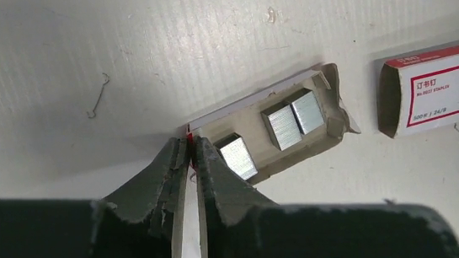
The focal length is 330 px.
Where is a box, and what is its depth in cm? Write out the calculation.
Position in the image: (418, 84)
Edge pixels: (412, 55), (427, 129)
Size in pixels = sqrt((427 - 412)**2 + (129 - 55)**2) = 76 px
Physical size ~ 3.8 cm
Depth = focal length * physical size / size in pixels = 330 * 3.8 / 76 = 16.5 cm
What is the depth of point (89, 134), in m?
0.142
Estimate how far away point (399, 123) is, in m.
0.161
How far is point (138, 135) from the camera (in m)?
0.147
